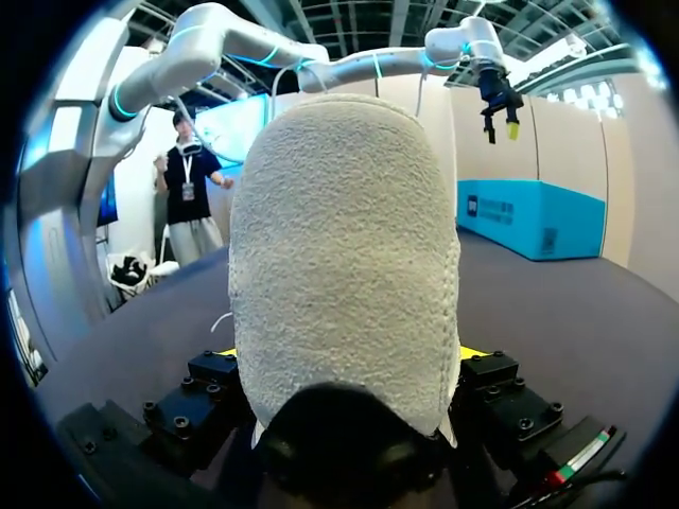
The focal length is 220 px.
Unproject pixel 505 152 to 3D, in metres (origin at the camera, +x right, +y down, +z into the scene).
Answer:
(1.286, -0.927, 1.412)

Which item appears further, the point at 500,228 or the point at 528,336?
the point at 500,228

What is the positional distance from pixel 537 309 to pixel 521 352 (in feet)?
0.272

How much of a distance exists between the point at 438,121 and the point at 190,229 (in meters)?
2.063

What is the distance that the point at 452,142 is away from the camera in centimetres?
160.4

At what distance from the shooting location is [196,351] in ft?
0.440

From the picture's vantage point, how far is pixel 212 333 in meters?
0.159

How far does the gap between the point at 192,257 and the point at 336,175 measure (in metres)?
1.610

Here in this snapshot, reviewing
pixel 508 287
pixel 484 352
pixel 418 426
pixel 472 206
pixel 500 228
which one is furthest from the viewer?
pixel 472 206

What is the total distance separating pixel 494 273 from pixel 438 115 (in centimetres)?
182.5

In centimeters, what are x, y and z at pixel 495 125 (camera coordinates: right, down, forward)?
(121.5, -116.3, 136.6)

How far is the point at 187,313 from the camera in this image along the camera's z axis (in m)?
0.187

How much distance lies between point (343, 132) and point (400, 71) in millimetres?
676

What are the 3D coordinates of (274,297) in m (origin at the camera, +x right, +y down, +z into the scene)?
(-0.018, 0.008, 0.049)

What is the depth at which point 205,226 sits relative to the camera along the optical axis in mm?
1252

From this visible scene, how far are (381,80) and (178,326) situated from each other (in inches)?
71.90

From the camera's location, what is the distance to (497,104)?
0.343m

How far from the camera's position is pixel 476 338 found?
0.485 ft

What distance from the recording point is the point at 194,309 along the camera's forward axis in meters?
0.196

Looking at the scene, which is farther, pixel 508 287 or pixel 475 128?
pixel 475 128

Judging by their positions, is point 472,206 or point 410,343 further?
point 472,206

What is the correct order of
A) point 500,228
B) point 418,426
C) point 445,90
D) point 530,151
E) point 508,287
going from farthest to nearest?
point 445,90 → point 530,151 → point 500,228 → point 508,287 → point 418,426

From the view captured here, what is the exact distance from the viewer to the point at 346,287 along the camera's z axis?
47 mm
